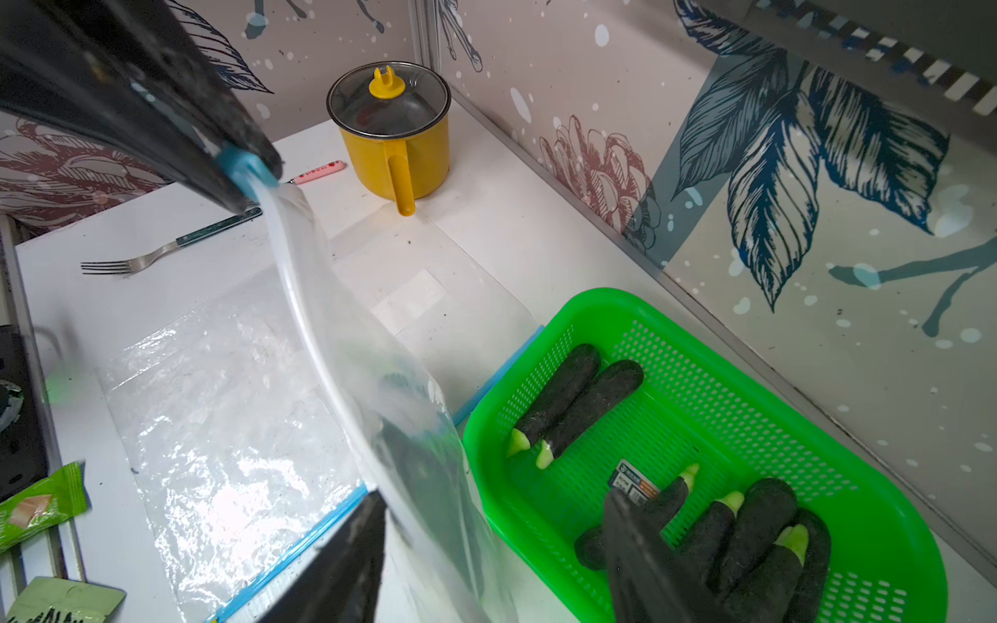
[request] Tell me the sideways distance I'd have to cover to line up with the green basket at [701, 414]. Roughly is fine. Don't use digits.
[reply] right twenty-three centimetres
[request] In gripper-forward terms, how far away is the green basket at [701, 414] from the tips? Roughly is fine. Don't use digits.
[reply] twenty-five centimetres
